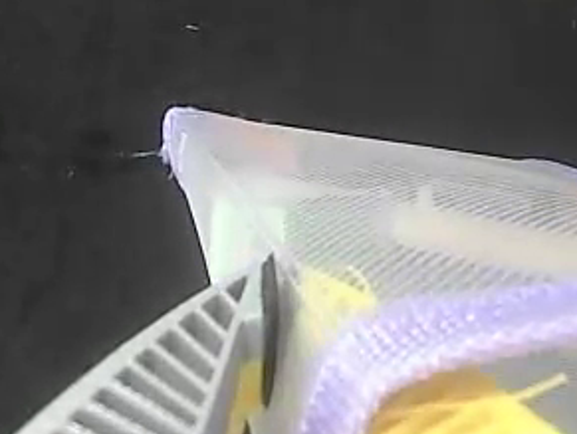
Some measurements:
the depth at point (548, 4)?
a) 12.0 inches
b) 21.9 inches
a) 12.0 inches
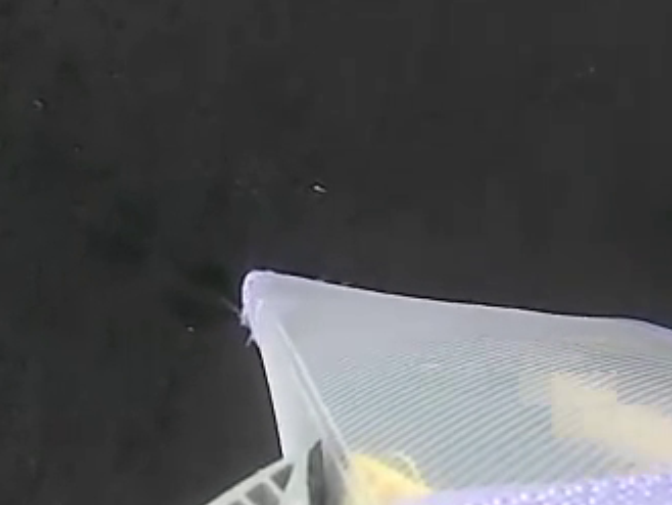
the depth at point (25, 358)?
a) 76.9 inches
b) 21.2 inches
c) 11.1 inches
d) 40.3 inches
c) 11.1 inches
